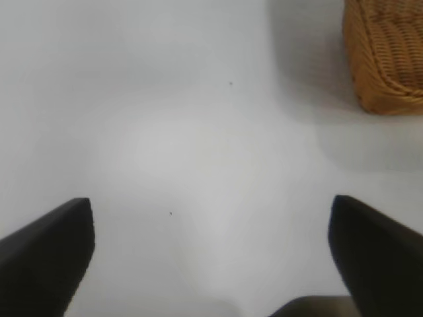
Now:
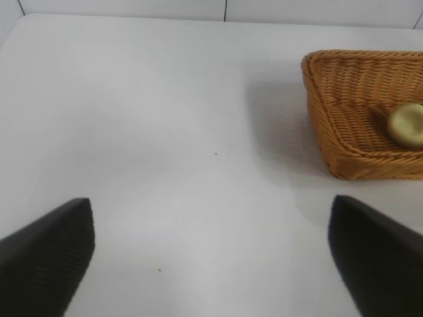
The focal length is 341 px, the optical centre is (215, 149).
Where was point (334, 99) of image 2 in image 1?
[375, 13]
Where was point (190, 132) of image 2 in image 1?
[202, 54]
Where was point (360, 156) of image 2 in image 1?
[404, 94]
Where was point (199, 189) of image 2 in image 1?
[211, 123]
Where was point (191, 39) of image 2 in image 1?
out of view
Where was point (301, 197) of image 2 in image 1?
[325, 135]
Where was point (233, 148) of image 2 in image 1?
[251, 74]
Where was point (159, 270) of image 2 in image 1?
[169, 213]
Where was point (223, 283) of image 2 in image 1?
[236, 228]
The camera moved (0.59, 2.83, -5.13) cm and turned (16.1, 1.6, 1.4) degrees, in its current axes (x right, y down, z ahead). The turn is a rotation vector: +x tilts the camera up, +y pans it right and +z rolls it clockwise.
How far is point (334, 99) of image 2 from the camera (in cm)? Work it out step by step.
Same point in image 1: (375, 13)
Lens distortion: small
Corrected for the turn = (375, 13) rotated by (-16.1, -1.6, -1.4) degrees = (351, 113)
Shift in x = 351 - 334 = 17 px
Pixels from centre = 351 - 215 = 136 px
Depth = (focal length * move right - pixels from centre * move ahead) / shift = (341 * 0.59 - 136 * (-5.13)) / 17 = (201.19 - (-697.68)) / 17 = 898.87 / 17 = 52.9 cm
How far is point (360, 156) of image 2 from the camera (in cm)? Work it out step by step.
Same point in image 1: (404, 94)
Lens distortion: small
Corrected for the turn = (404, 94) rotated by (-16.1, -1.6, -1.4) degrees = (390, 186)
Shift in x = 390 - 360 = 30 px
Pixels from centre = 390 - 215 = 175 px
Depth = (focal length * move right - pixels from centre * move ahead) / shift = (341 * 0.59 - 175 * (-5.13)) / 30 = (201.19 - (-897.75)) / 30 = 1098.94 / 30 = 36.6 cm
